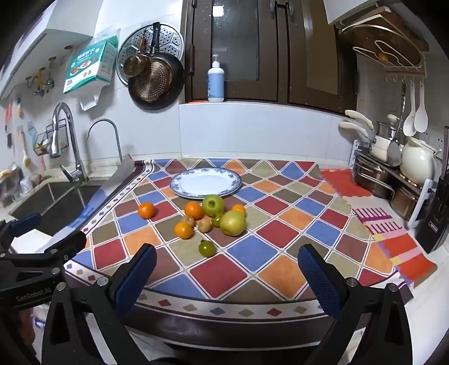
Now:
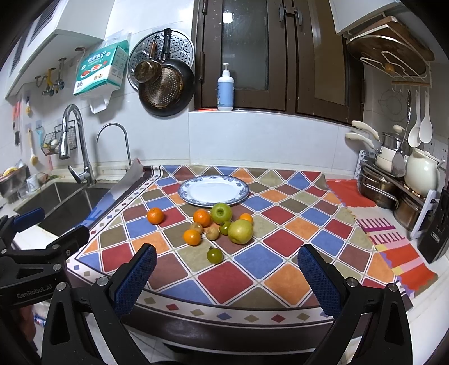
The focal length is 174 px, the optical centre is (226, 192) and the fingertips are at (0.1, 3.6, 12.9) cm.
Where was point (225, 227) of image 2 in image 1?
[217, 218]
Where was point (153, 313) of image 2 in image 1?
[145, 309]
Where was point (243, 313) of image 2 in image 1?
[237, 307]
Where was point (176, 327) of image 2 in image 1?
[168, 324]
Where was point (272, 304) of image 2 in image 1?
[267, 297]
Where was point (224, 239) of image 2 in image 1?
[216, 231]
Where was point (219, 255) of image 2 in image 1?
[211, 248]
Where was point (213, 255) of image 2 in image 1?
[205, 248]
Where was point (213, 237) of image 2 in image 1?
[205, 230]
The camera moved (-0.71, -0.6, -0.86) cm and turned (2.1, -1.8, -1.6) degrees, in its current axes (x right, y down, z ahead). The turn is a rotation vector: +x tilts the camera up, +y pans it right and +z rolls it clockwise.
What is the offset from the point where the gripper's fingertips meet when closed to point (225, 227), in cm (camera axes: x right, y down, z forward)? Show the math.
In image 1: (217, 218)
Lens distortion: small
Without the rotation = (217, 218) rotated by (-2.1, 1.8, 1.6) degrees = (222, 224)
Parallax in x = 222 - 225 = -3 px, too small to triangulate
Depth ≈ 35.8 cm
Right of the camera ≈ -0.4 cm
Down from the camera ≈ 7.1 cm
Offset = (right, down, depth) - fingertips = (-0.4, 7.1, 35.8) - (0.1, 3.6, 12.9) = (-0.5, 3.5, 22.9) cm
Between the fingers? no
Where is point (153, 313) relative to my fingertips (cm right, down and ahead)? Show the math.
In image 1: (145, 309)
Lens distortion: too large to triangulate
Depth ≈ 19.1 cm
Right of the camera ≈ -10.7 cm
Down from the camera ≈ 17.5 cm
Offset = (right, down, depth) - fingertips = (-10.7, 17.5, 19.1) - (0.1, 3.6, 12.9) = (-10.8, 13.9, 6.2) cm
Between the fingers? no
